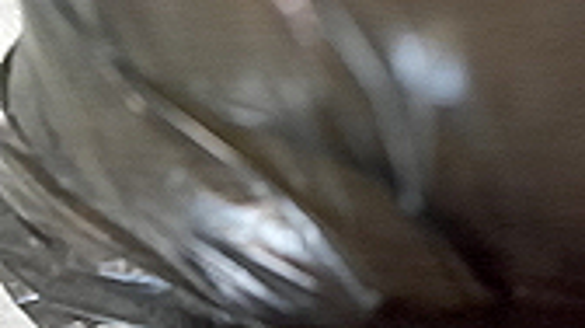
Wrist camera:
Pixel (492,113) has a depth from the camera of 6.4 centimetres.
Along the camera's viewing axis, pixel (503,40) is 5.9 centimetres out.
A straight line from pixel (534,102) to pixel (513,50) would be 1.3 centimetres long.
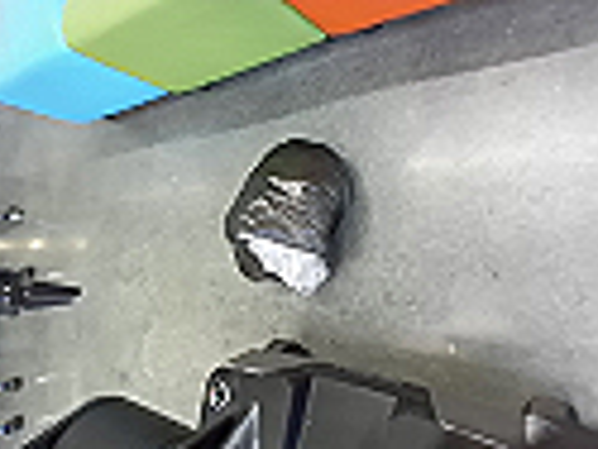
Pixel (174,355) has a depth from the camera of 139.6 centimetres.
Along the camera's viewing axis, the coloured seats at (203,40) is 106.5 centimetres out.
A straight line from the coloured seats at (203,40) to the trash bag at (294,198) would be 47.0 centimetres long.
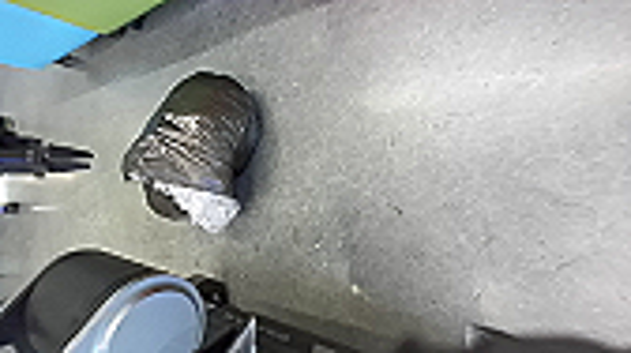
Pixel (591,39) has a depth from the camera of 48.0 centimetres.
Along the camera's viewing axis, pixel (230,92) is 73.5 centimetres out.
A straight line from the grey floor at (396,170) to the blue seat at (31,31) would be 121.3 centimetres long.
